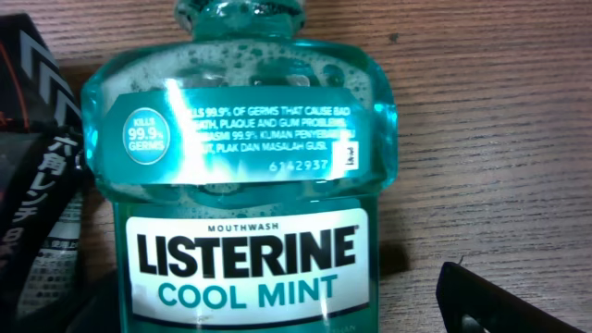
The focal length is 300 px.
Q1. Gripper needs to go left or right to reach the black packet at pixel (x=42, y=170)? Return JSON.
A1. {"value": "left"}

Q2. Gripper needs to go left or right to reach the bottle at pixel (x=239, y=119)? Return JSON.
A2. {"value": "left"}

